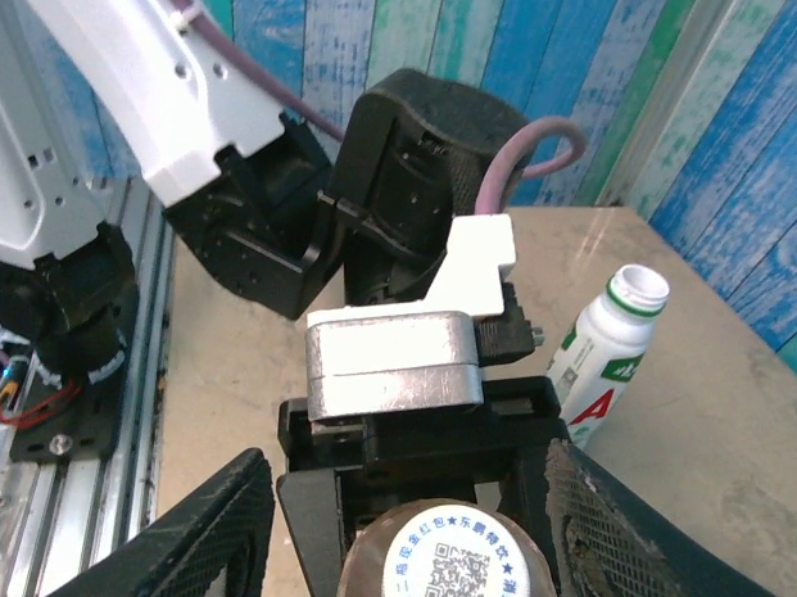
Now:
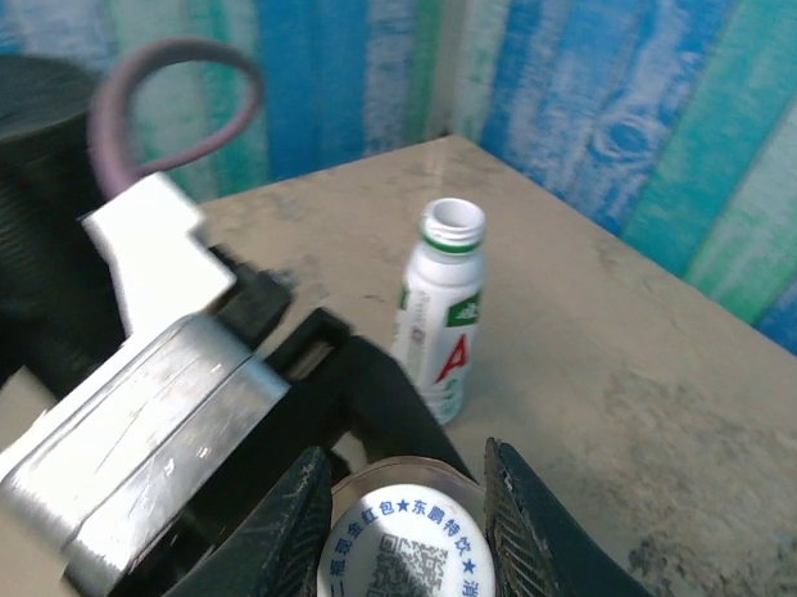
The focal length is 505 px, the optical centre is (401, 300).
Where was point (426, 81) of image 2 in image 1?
[614, 151]
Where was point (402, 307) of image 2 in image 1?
[563, 347]
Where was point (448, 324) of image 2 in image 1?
[602, 375]
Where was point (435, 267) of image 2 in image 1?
[610, 321]
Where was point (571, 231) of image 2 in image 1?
[725, 331]
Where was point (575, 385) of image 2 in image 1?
[695, 478]
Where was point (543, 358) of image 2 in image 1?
[668, 442]
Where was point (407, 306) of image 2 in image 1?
[569, 347]
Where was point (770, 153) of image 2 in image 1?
out of view
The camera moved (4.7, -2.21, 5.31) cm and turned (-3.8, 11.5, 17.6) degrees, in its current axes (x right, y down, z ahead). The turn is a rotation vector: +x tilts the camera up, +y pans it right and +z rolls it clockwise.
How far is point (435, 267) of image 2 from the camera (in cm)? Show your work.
Same point in image 1: (610, 321)
Lens distortion: small
Without the rotation = (610, 321) rotated by (3.8, -11.5, -17.6) degrees = (493, 242)
Shift in x = 493 - 435 = 58 px
Pixels from centre = 493 - 401 = 92 px
Depth = (focal length · move right - pixels from centre · move ahead) / shift = (505 · 4.7 - 92 · 5.31) / 58 = (2373.5 - 488.52) / 58 = 1884.98 / 58 = 32.5 cm
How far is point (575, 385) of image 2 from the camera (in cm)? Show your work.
Same point in image 1: (695, 478)
Lens distortion: small
Without the rotation = (695, 478) rotated by (3.8, -11.5, -17.6) degrees = (600, 355)
Shift in y = 355 - 385 = -30 px
Pixels from centre = 355 - 300 = 55 px
Depth = (focal length · move down - pixels from centre · move ahead) / shift = (505 · (-2.21) - 55 · 5.31) / (-30) = (-1116.05 - 292.05) / (-30) = -1408.1 / (-30) = 46.9 cm
